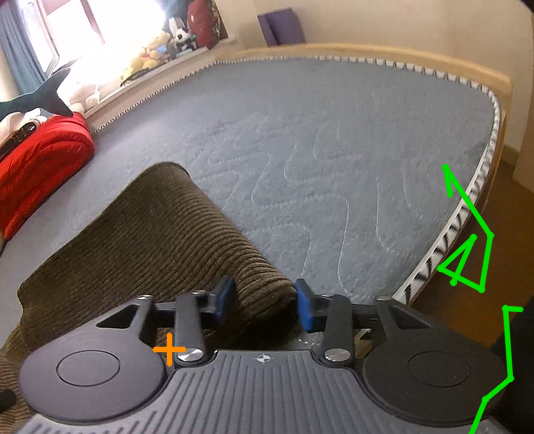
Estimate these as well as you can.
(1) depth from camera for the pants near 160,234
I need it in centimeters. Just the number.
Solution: 18.6
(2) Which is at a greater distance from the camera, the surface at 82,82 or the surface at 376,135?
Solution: surface at 82,82
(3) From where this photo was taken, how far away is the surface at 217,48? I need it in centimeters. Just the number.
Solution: 121.3
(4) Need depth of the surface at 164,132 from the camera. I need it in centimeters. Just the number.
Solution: 59.8
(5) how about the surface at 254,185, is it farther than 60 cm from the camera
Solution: Nope
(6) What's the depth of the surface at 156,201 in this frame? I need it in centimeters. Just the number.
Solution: 20.3
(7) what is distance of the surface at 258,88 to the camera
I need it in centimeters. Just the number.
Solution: 60.7
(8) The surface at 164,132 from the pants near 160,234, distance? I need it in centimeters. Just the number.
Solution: 51.8
